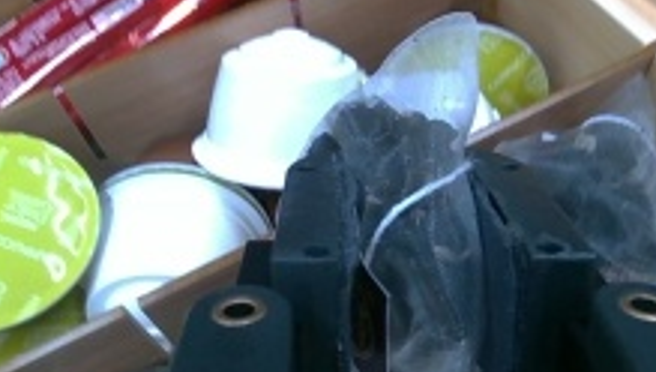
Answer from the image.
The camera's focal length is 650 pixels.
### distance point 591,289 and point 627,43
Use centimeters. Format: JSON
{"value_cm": 11.5}

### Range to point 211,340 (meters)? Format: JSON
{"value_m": 0.064}

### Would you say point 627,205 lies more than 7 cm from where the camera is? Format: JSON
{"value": true}

